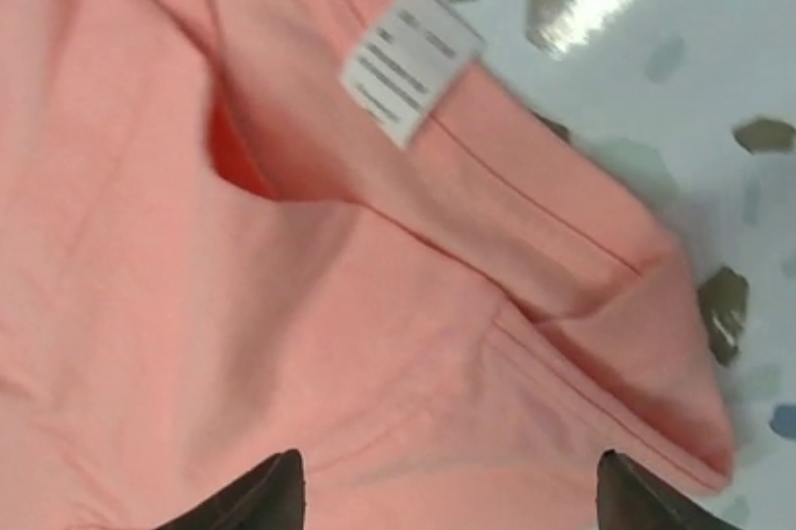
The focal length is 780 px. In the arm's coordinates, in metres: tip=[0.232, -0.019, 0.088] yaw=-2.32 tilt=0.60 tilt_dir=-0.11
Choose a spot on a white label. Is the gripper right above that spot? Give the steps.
White label: pixel (420, 46)
Where the gripper would land: (561, 327)
Offset right in the image ≈ -0.041 m
Offset up in the image ≈ 0.074 m
Image right, in the arm's axes = (cos(yaw), sin(yaw)) = (cos(-2.32), sin(-2.32)) = (-0.681, -0.732)
Image up, in the arm's axes = (-sin(yaw), cos(yaw)) = (0.732, -0.681)
Move = offset right × image right + offset up × image up = -0.041 × (-0.681, -0.732) + 0.074 × (0.732, -0.681) = (0.082, -0.020) m
Goal = tip + move = (0.232, -0.019) + (0.082, -0.020) = (0.314, -0.039) m
Length of the move = √(0.082² + (-0.020)²) = 0.084 m
Lined up (within 0.02 m)? 0.084 ≥ 0.02, so no
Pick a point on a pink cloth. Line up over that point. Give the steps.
Pink cloth: pixel (127, 261)
Where the gripper would land: (561, 327)
Offset right in the image ≈ -0.156 m
Offset up in the image ≈ 0.005 m
Image right, in the arm's axes = (cos(yaw), sin(yaw)) = (cos(-2.32), sin(-2.32)) = (-0.681, -0.732)
Image up, in the arm's axes = (-sin(yaw), cos(yaw)) = (0.732, -0.681)
Move = offset right × image right + offset up × image up = -0.156 × (-0.681, -0.732) + 0.005 × (0.732, -0.681) = (0.110, 0.111) m
Goal = tip + move = (0.232, -0.019) + (0.110, 0.111) = (0.342, 0.092) m
Length of the move = √(0.110² + 0.111²) = 0.156 m
Lined up before moving (within 0.02 m)? 0.156 ≥ 0.02, so no
